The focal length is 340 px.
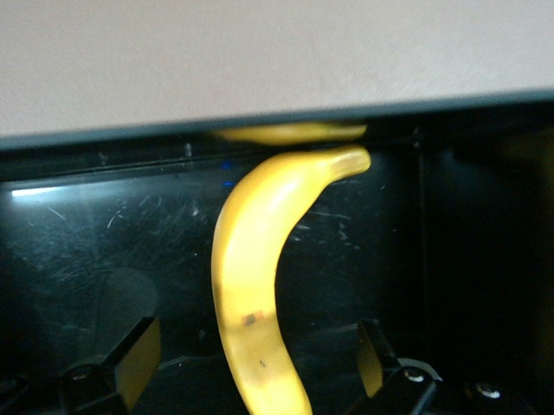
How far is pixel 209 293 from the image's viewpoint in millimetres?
209

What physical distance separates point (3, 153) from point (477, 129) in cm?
20.1

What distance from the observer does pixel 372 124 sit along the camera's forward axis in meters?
0.144

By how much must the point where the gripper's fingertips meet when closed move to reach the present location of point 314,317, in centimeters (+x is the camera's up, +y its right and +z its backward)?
(-0.7, 3.3, -5.4)

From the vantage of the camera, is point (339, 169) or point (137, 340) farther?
point (339, 169)

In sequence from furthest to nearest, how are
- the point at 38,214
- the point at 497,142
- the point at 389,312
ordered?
the point at 389,312 > the point at 38,214 > the point at 497,142

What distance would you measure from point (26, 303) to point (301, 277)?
6.52 inches

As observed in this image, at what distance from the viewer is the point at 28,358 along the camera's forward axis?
0.661 ft

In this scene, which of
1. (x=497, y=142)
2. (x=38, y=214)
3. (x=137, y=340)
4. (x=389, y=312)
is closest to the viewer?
(x=137, y=340)

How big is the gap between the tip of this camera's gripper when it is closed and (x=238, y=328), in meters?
0.013

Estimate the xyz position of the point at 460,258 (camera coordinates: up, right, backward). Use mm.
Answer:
(-28, 106, -195)

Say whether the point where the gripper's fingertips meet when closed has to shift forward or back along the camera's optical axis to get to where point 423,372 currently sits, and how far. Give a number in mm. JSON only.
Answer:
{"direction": "back", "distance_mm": 58}

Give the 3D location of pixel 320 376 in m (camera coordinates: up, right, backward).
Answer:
(-0.111, 0.027, -0.224)

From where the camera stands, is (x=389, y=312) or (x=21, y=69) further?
(x=389, y=312)

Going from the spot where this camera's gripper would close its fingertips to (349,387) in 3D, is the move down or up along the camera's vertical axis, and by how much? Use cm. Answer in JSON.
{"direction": "down", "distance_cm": 5.9}

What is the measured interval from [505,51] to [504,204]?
11.7 centimetres

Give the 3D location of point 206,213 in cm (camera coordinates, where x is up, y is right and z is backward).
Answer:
(-0.2, -4.4, -20.2)

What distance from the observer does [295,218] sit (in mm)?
175

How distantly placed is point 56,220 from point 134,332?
0.334 ft

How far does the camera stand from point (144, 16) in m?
0.185

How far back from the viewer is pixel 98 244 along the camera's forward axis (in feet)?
0.647

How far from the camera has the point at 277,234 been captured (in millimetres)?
172

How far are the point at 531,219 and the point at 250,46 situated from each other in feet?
0.560

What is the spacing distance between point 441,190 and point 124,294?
0.666 ft

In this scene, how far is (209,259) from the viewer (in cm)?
20.6

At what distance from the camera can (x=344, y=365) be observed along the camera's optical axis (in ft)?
0.739

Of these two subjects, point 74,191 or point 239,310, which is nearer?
point 239,310
